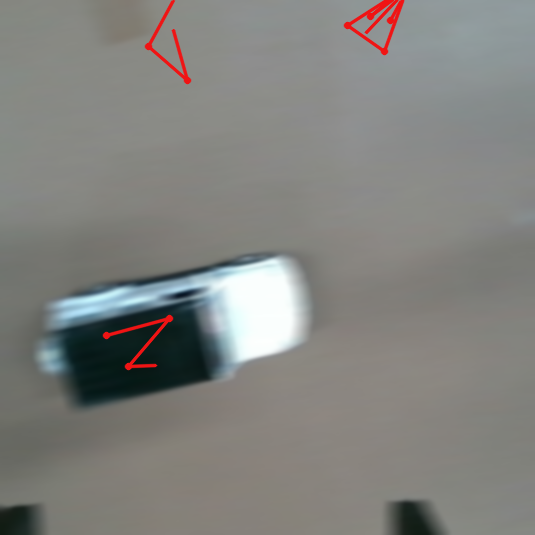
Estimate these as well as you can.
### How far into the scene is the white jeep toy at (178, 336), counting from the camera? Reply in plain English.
Depth: 28.6cm.

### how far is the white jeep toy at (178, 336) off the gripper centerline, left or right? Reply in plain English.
2.7cm left, more or less.

